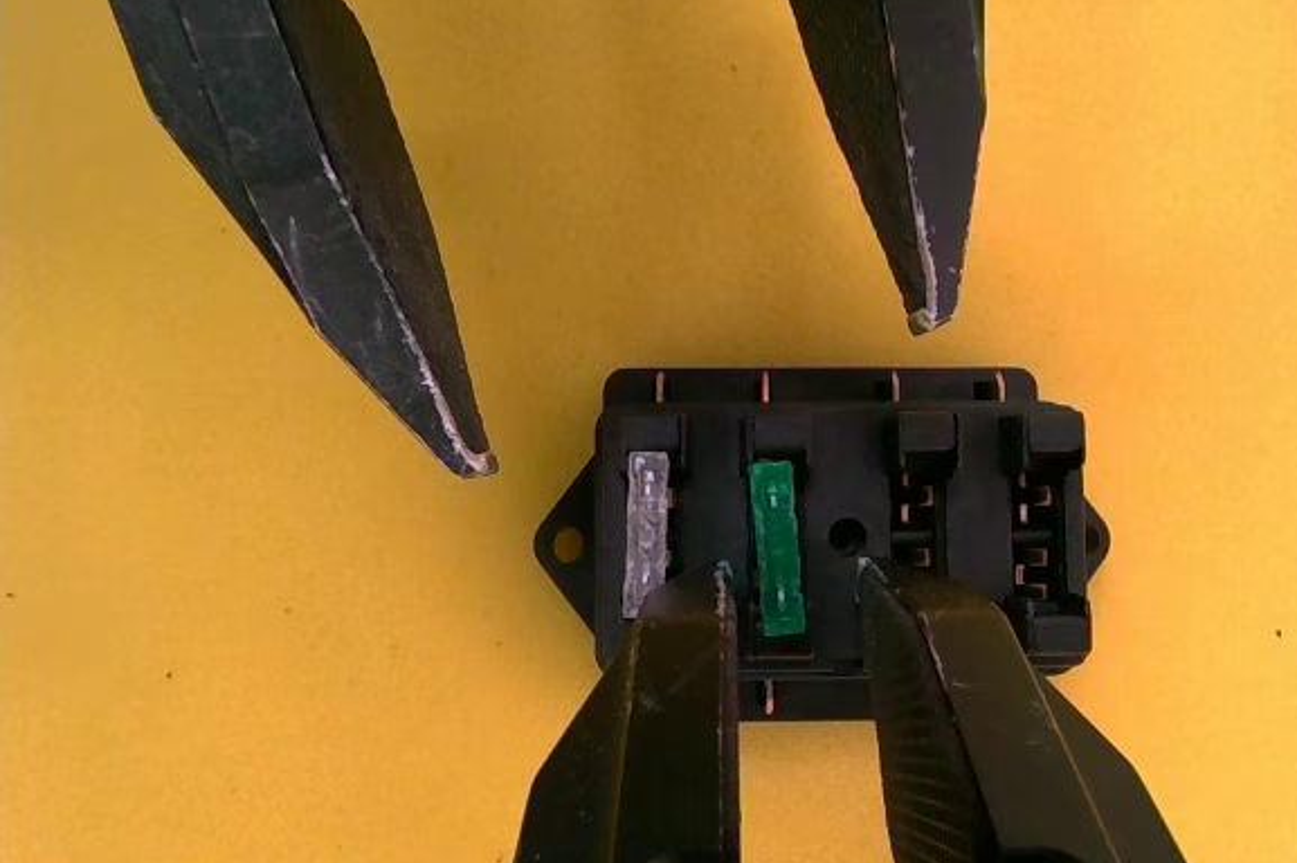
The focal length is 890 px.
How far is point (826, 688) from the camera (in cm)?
12.2
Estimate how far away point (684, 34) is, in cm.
13.8
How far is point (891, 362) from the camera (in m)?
0.135
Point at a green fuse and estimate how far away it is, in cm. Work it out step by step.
Position in the image: (772, 477)
Edge pixels: (769, 462), (785, 635)
Span in the image = √((785 - 769)² + (635 - 462)²) = 174 px
Actual span ≈ 2.2 cm
Depth = focal length × actual span / span in the image = 890 × 2.2 / 174 = 11.3 cm
